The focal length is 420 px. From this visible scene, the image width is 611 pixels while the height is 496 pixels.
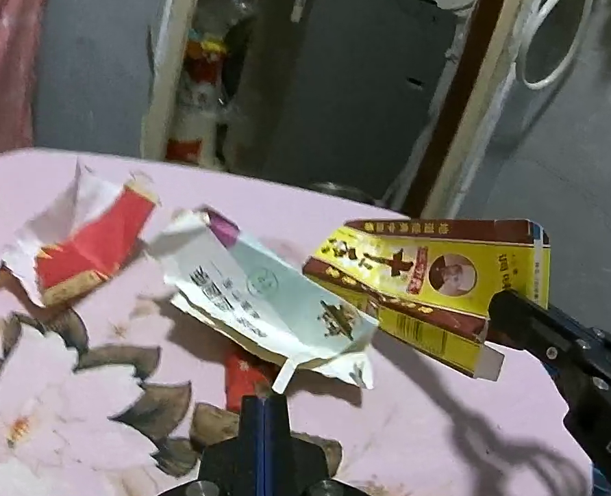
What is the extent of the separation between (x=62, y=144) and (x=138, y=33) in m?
0.248

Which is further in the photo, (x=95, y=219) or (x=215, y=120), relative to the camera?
(x=215, y=120)

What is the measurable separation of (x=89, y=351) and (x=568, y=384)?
18.9 centimetres

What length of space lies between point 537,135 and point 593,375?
969mm

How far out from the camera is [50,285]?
6.29 inches

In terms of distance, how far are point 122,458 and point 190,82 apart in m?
1.623

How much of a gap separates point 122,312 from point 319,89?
42.57 inches

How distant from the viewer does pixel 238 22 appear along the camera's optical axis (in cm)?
149.8

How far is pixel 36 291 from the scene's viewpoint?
165 millimetres

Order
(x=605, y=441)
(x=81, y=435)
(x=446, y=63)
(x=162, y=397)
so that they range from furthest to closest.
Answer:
(x=446, y=63), (x=162, y=397), (x=81, y=435), (x=605, y=441)

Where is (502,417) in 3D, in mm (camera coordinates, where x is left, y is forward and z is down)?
(-116, 208, 93)

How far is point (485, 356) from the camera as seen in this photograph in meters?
0.173

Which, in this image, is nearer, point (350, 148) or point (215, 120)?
point (350, 148)

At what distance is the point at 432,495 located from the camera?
148 mm

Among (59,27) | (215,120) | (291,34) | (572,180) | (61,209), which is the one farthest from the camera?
(215,120)

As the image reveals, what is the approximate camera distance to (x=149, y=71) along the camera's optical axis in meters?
0.665

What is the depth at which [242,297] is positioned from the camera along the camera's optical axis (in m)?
0.187

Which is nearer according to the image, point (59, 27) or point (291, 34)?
point (59, 27)

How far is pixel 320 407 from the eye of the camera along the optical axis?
176mm

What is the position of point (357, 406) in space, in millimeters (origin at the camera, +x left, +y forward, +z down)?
(-25, 184, 73)

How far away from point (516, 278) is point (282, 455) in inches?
5.27

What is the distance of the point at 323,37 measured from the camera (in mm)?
1064

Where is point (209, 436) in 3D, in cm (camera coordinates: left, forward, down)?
(3.4, 14.1, 6.9)
